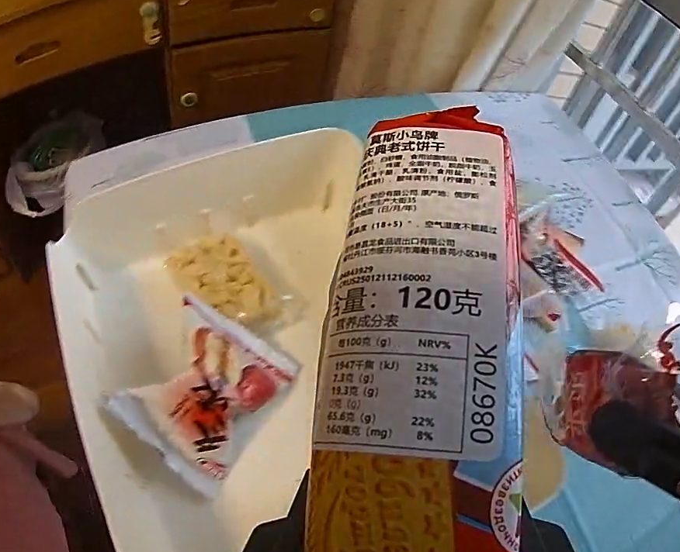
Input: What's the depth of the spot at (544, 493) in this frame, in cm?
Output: 24 cm
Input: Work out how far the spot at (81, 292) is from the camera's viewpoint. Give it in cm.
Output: 33 cm
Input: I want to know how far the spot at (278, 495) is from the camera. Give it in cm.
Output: 29 cm
